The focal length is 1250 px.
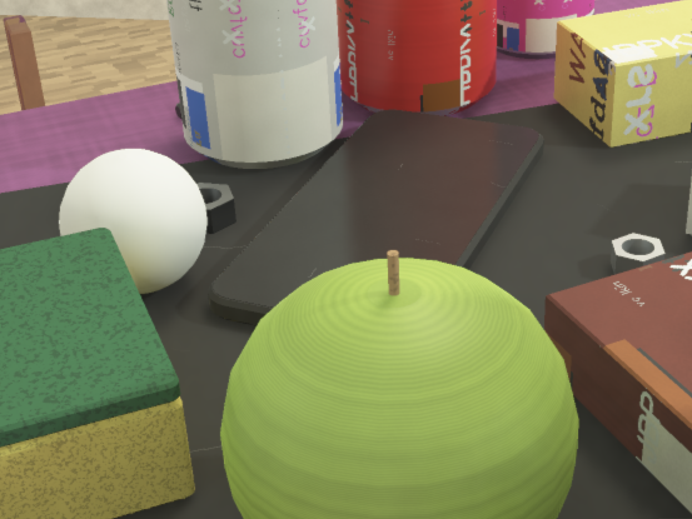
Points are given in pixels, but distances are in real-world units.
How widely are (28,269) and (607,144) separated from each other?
0.243 m

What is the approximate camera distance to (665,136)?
0.504 metres

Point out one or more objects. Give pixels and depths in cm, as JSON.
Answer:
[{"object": "ball", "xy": [140, 213], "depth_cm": 39.4}, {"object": "sponge", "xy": [51, 389], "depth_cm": 31.5}, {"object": "nut", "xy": [635, 251], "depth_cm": 42.4}]

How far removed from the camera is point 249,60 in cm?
46.8

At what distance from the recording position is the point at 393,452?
0.254 metres

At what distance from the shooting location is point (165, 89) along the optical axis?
0.573m

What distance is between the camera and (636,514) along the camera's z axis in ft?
1.052

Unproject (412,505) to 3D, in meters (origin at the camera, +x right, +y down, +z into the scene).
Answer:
(0.014, 0.050, 0.255)

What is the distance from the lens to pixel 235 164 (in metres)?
0.495

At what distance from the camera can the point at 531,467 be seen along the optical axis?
0.864 ft

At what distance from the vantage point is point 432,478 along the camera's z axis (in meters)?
0.254

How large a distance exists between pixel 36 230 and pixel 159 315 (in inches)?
3.16

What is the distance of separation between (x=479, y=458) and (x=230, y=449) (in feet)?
0.188

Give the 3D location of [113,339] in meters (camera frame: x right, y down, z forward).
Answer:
(-0.061, 0.021, 0.332)
